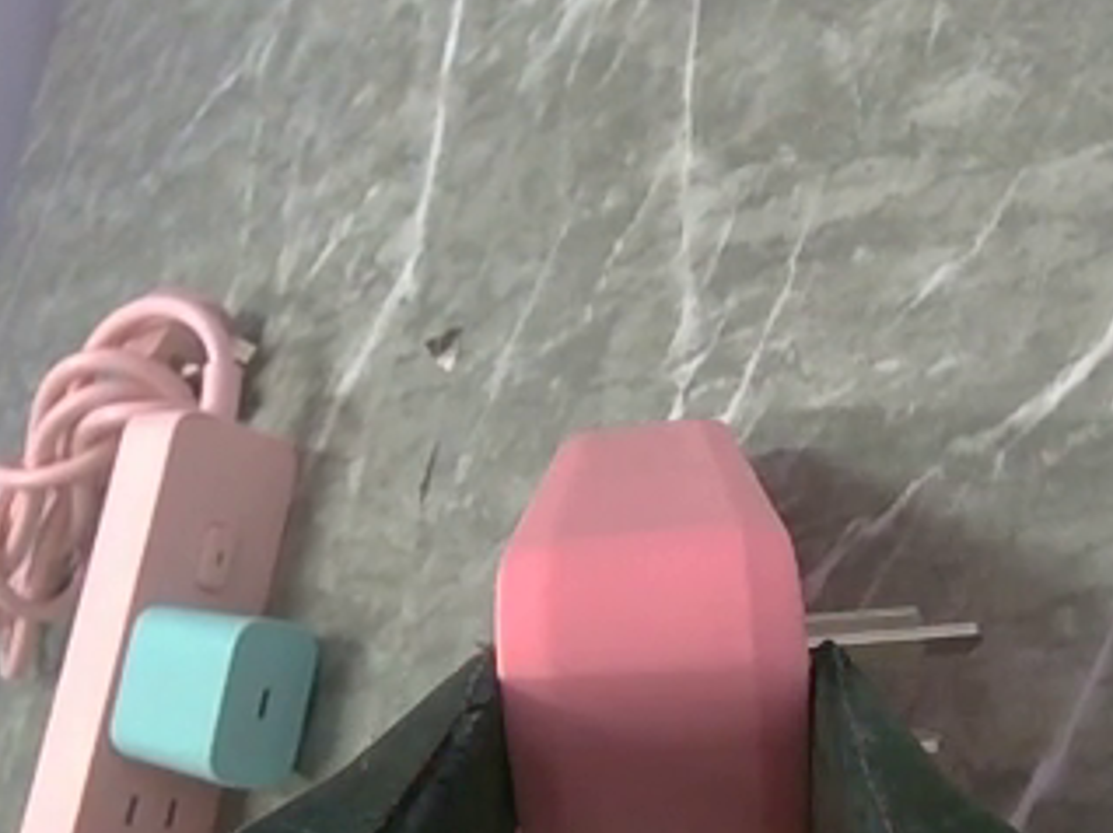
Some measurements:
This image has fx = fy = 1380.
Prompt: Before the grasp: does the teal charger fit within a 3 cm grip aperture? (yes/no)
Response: no

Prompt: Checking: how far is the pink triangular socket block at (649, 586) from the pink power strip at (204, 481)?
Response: 27.4 cm

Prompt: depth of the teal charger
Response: 33.9 cm

